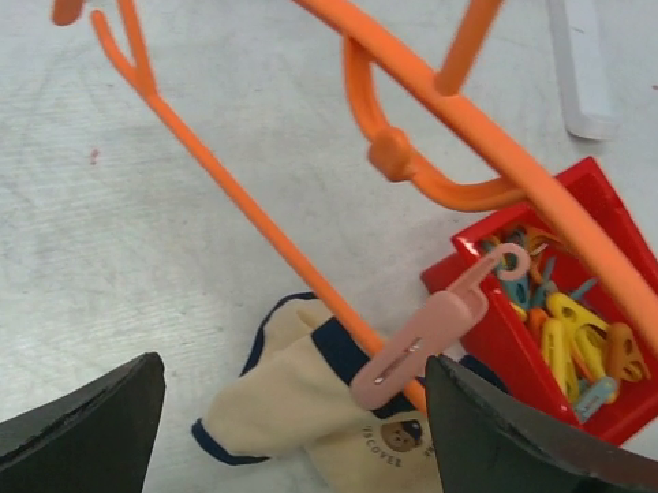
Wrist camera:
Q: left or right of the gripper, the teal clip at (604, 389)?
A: right
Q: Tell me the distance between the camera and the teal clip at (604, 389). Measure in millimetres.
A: 346
